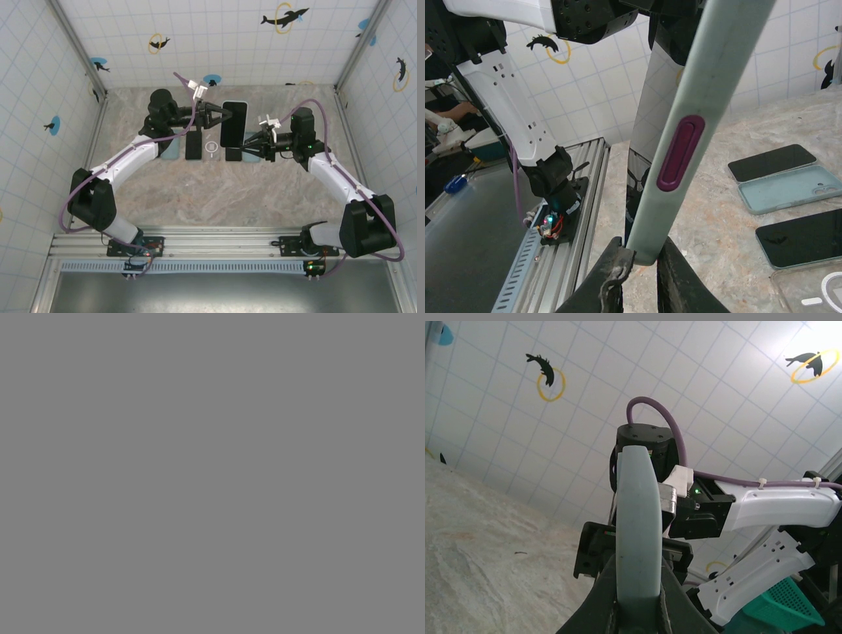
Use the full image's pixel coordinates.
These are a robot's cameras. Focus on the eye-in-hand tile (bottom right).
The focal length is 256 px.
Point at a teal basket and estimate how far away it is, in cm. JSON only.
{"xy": [783, 608], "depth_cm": 73.1}
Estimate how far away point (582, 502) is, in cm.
74.4
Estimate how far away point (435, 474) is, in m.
0.58
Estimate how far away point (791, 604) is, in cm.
84.9
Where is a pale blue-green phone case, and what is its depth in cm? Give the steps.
Pixel: (637, 517)
Endpoints: (616, 539), (661, 539)
Span in the image = 661 - 616 = 45 px
Actual span ≈ 1.2 cm
Distance from the camera = focal length × actual span / span in the image = 256 × 1.2 / 45 = 6.8 cm
